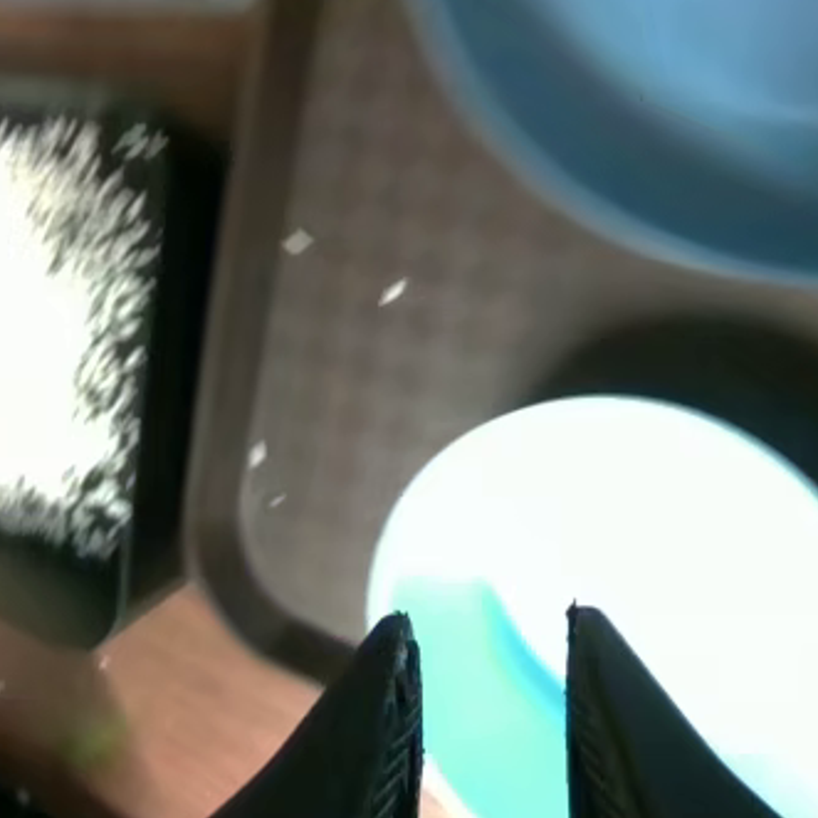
How should I move, left or right, to get my gripper in line with the bowl at (611, 502)?
Answer: Right
Distance from the jaw tips to the bowl at (611, 502) along the approach axis?
Answer: 4.7 inches
